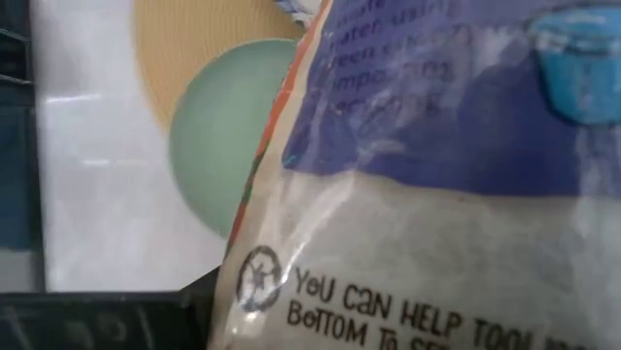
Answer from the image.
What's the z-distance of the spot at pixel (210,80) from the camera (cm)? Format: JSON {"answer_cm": 28.0}
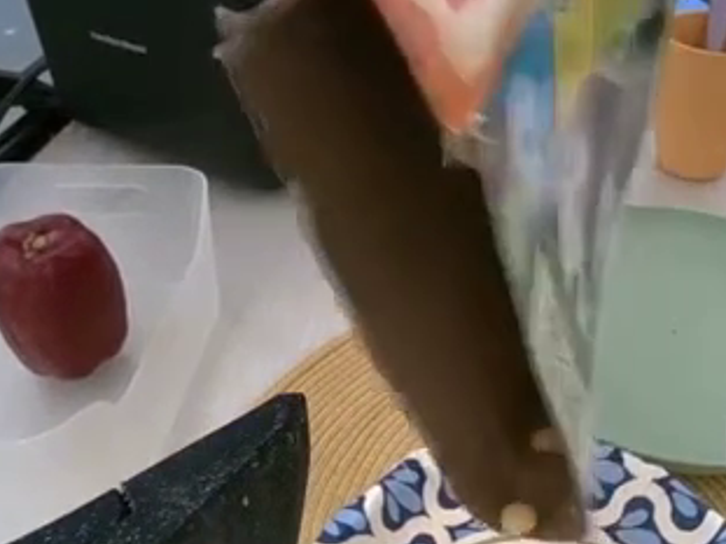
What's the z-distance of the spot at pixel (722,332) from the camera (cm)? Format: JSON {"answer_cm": 40.0}
